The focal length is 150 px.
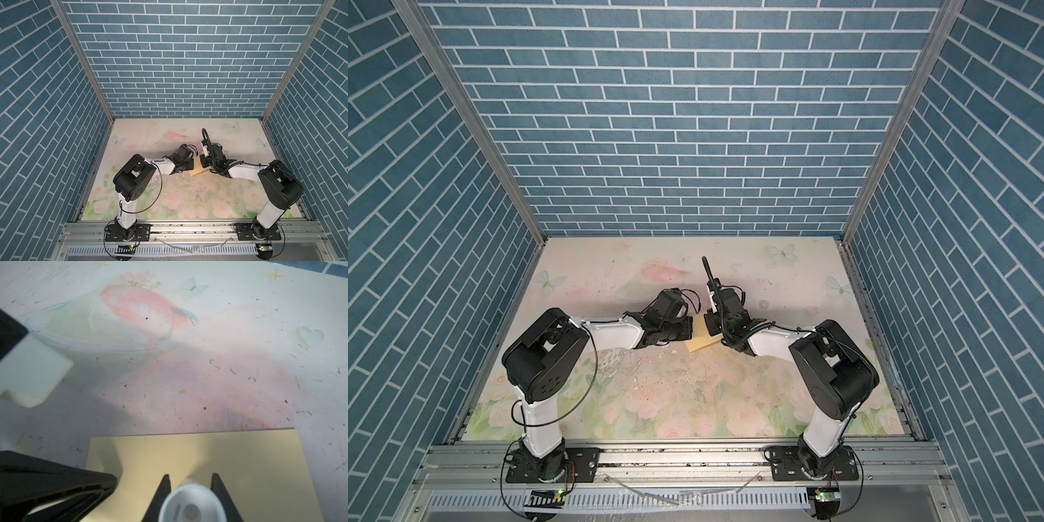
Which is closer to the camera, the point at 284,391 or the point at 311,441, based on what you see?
the point at 311,441

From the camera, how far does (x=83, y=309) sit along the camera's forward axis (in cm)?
26.4

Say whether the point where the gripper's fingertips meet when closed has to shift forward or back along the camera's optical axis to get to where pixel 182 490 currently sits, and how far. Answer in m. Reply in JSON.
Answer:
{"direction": "back", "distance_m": 0.021}

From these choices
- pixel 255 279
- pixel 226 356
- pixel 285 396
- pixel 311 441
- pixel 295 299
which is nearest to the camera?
pixel 311 441

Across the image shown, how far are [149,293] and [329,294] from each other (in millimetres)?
297

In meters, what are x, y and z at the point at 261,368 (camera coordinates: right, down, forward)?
(0.114, -0.028, 0.180)

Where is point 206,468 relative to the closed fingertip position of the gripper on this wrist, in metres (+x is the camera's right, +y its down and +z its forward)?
(0.024, 0.017, 0.049)

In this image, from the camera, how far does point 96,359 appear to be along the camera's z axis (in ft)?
0.708

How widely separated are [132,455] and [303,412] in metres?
0.193

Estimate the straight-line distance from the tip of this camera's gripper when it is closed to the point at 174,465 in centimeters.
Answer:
5.7

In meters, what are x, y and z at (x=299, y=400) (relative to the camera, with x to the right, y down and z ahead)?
(0.147, 0.009, 0.157)

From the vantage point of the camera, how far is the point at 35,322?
26.2 cm

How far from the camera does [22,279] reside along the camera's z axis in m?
0.318

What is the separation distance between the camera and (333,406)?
14.8cm

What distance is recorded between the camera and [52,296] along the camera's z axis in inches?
11.30

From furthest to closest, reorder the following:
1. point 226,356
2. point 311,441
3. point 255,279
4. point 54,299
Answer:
1. point 54,299
2. point 255,279
3. point 226,356
4. point 311,441

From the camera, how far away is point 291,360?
0.587ft

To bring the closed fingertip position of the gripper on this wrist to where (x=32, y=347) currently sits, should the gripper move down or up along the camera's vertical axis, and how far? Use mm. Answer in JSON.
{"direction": "up", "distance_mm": 72}

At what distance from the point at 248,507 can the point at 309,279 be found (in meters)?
0.350

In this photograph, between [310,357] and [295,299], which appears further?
[295,299]

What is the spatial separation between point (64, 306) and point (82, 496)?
0.279 m

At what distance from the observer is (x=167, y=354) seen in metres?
0.206

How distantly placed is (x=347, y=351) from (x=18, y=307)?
50.7 centimetres

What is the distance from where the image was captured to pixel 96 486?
125mm

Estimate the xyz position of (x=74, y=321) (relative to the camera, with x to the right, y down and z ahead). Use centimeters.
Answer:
(-15.4, -10.3, 25.4)

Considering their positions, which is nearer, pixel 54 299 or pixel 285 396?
pixel 285 396

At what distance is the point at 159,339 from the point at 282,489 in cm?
22.0
